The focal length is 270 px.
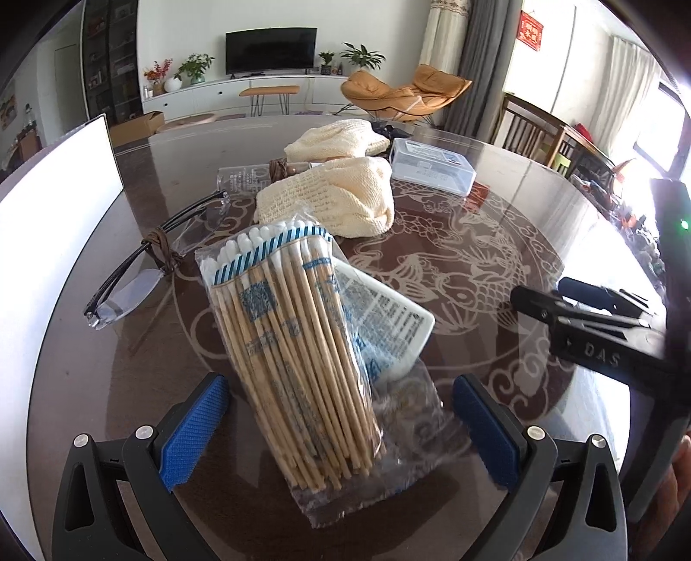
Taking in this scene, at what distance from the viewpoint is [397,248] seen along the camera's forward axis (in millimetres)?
186

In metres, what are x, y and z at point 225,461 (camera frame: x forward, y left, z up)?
(0.092, 0.049, -0.070)

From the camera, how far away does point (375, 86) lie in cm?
154.7

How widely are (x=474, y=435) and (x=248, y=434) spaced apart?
0.095 m

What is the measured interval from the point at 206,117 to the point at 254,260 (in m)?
2.671

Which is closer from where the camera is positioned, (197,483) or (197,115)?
(197,483)

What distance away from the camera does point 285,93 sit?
1.646m

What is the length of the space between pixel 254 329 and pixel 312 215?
0.086m

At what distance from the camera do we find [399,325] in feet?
0.410

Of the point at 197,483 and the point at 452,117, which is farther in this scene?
the point at 452,117

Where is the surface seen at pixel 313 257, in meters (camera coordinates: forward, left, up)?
(0.115, 0.011, 0.018)

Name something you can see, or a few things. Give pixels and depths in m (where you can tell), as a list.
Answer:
- white container wall (56, 207)
- glass bottle (245, 177)
- white labelled bottle (389, 318): 0.127 m

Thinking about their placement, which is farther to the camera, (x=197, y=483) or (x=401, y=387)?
(x=401, y=387)

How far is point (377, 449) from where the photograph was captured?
3.65 inches

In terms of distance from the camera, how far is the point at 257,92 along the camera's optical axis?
161.5 cm

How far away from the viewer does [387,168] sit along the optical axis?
16.4 centimetres

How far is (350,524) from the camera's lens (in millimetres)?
81
